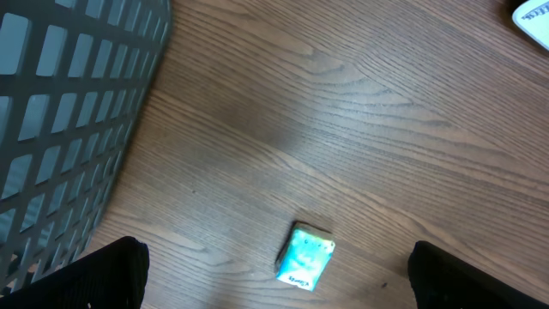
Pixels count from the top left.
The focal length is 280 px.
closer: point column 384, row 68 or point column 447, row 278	point column 447, row 278
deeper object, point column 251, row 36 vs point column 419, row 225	point column 419, row 225
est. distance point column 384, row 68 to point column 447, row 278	28.7 cm
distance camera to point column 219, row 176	34.7 cm
